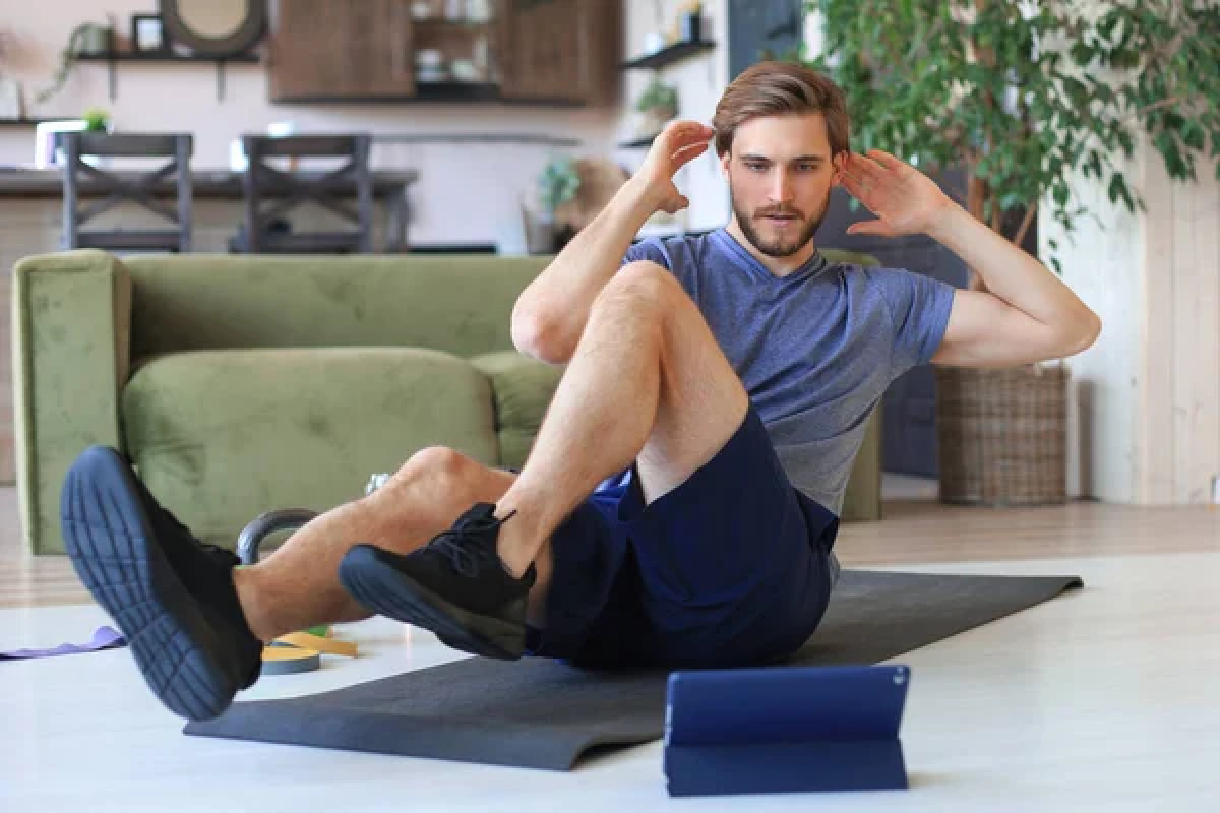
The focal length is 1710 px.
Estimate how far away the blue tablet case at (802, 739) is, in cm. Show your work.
Edge pixels: (664, 731), (901, 723)
Actual size ≈ 22.1 cm
Size in the image = √((901 - 664)² + (731 - 723)²) = 237 px
Distance = focal length × actual size / size in the image = 1710 × 22.1 / 237 = 159.5 cm
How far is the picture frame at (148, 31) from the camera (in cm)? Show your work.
Edge pixels: (148, 14), (148, 53)
Actual size ≈ 19.4 cm
Size in the image = 53 - 14 = 39 px
Distance = focal length × actual size / size in the image = 1710 × 19.4 / 39 = 850.6 cm
